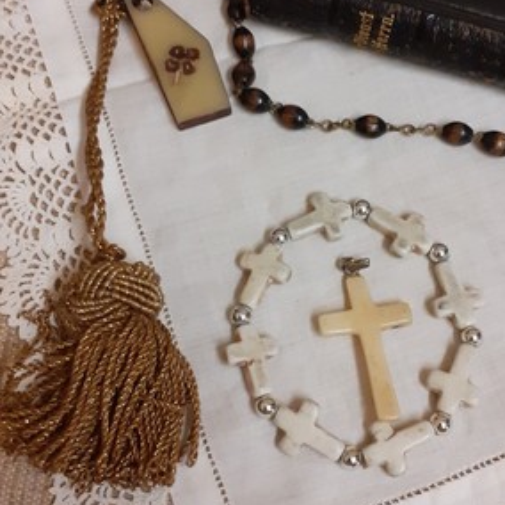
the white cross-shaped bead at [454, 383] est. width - 1.2 centimetres
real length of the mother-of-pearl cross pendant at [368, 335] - 4.2 centimetres
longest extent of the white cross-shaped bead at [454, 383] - 1.7 centimetres
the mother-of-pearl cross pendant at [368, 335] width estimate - 2.2 centimetres
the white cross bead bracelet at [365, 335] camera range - 35.8 centimetres
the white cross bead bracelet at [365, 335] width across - 7.1 centimetres
